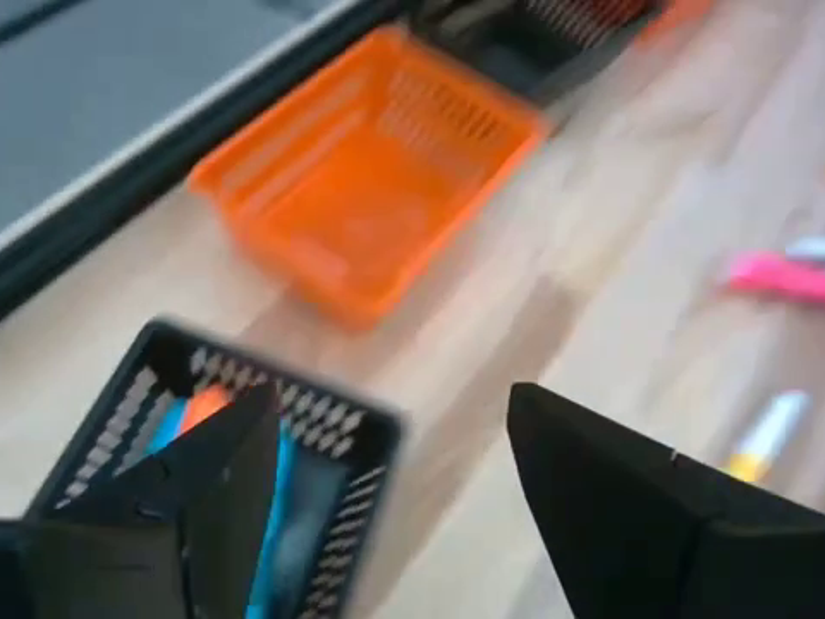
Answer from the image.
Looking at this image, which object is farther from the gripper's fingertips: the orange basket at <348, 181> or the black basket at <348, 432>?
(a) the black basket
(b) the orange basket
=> b
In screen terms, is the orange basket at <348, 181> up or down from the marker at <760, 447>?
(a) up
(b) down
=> a
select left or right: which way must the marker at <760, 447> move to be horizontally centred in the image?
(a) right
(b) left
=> b
